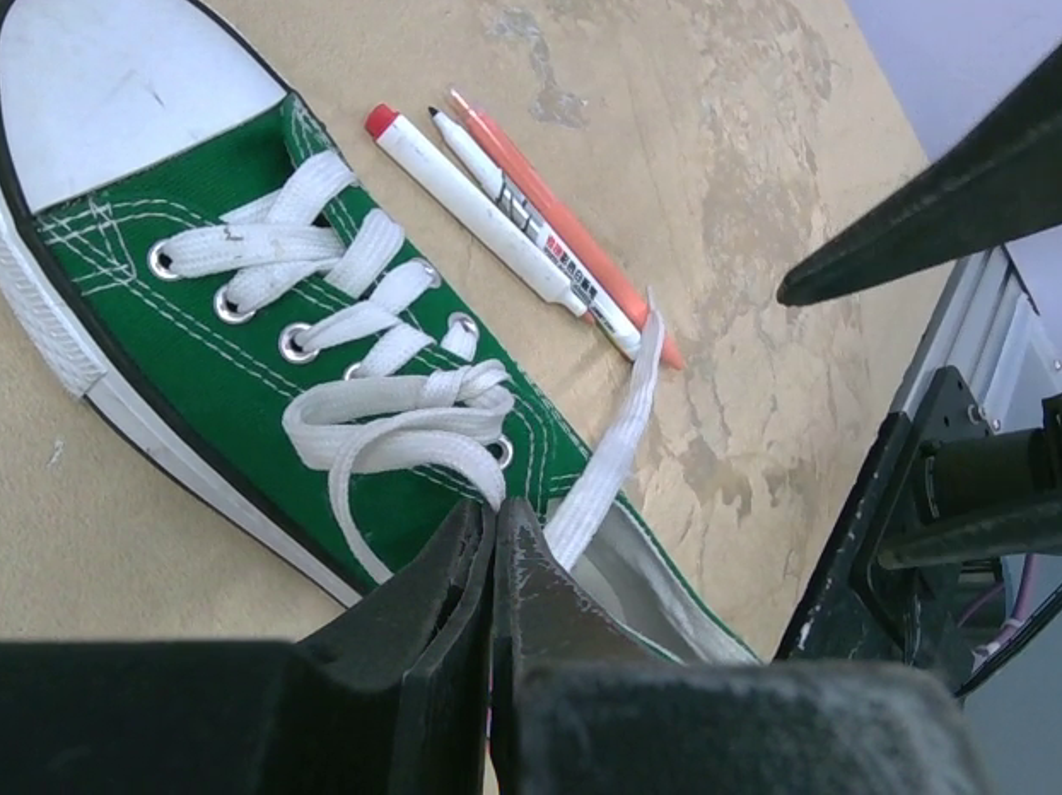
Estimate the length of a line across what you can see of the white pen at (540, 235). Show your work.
Real span ≈ 12.0 cm
Opposite edges: (432, 108), (637, 350)
Span in pixels = √((637 − 432)² + (350 − 108)²) = 317 px
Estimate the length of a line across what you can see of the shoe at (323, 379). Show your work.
Real span ≈ 8.1 cm
Opposite edges: (218, 511), (422, 257)
Span in pixels = √((422 − 218)² + (511 − 257)²) = 326 px
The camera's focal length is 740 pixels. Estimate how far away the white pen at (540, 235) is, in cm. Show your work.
Depth = focal length × real span / span in pixels = 740 × 12.0 / 317 = 28.0 cm
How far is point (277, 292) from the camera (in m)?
0.17
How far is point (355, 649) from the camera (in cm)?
7.3
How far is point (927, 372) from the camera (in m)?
0.47
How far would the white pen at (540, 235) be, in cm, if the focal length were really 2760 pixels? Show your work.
Depth = focal length × real span / span in pixels = 2760 × 12.0 / 317 = 104.5 cm
